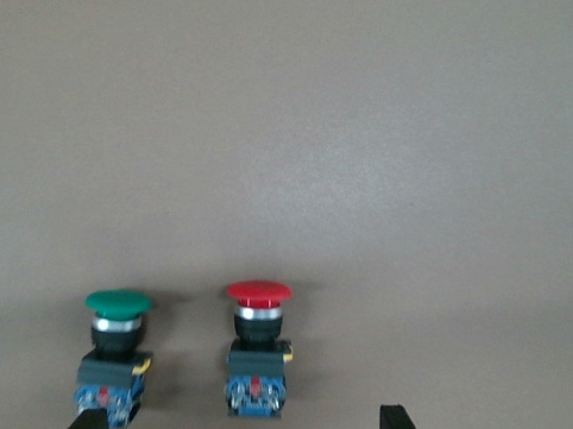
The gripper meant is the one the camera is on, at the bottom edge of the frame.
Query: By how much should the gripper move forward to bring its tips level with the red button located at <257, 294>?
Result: 114 mm from the fingertips.
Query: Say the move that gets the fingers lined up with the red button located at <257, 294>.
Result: Go 1 mm to the right and 19 mm up.
